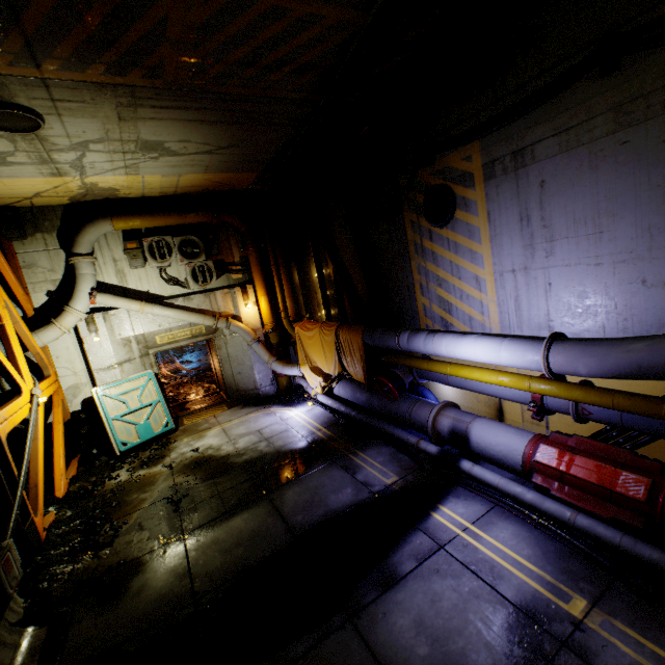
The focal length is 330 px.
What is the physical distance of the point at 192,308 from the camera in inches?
427

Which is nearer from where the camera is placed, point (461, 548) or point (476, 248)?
point (461, 548)

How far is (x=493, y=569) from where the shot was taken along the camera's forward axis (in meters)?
4.04

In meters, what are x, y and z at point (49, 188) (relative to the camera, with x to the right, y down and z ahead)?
(-6.87, -3.49, 8.07)

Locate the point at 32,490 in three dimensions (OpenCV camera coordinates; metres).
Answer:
(-5.70, 3.01, 6.32)

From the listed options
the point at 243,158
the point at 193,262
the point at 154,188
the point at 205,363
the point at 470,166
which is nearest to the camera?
the point at 470,166

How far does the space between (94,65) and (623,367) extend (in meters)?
7.62

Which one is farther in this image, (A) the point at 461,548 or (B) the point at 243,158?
(B) the point at 243,158

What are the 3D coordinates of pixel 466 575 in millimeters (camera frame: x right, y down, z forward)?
(1622, 2947, 4039)

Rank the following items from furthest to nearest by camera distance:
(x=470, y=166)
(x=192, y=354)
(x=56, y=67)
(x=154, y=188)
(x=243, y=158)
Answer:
(x=192, y=354) → (x=154, y=188) → (x=243, y=158) → (x=470, y=166) → (x=56, y=67)

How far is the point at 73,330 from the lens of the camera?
959 centimetres

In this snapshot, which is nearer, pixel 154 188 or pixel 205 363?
pixel 154 188

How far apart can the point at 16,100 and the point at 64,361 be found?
7016mm

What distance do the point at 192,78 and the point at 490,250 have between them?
5.65 metres

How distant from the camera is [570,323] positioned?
205 inches

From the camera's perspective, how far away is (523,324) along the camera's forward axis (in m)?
5.86

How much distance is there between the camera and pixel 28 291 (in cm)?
904

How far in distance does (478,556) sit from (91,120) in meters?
8.92

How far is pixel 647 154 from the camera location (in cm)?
400

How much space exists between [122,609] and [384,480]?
4.26 metres

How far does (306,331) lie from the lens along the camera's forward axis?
35.1 feet

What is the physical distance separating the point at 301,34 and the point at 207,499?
7.98 meters

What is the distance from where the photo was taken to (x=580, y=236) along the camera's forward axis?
480 cm
